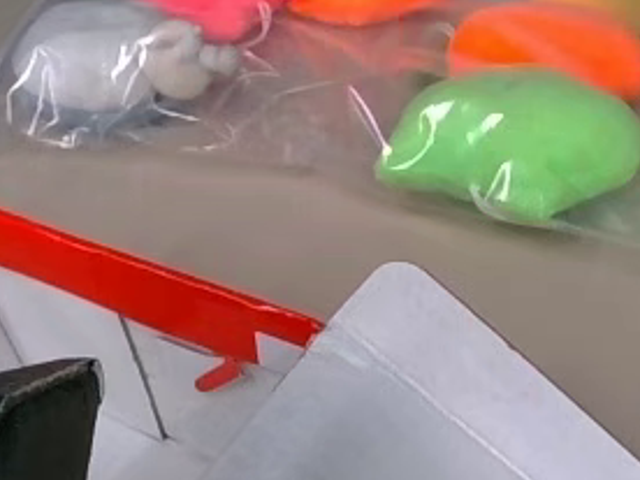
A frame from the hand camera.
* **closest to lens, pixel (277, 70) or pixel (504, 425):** Pixel (504, 425).
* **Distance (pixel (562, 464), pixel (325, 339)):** 2.3 inches.
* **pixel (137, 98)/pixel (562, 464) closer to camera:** Pixel (562, 464).
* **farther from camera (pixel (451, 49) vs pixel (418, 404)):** Pixel (451, 49).
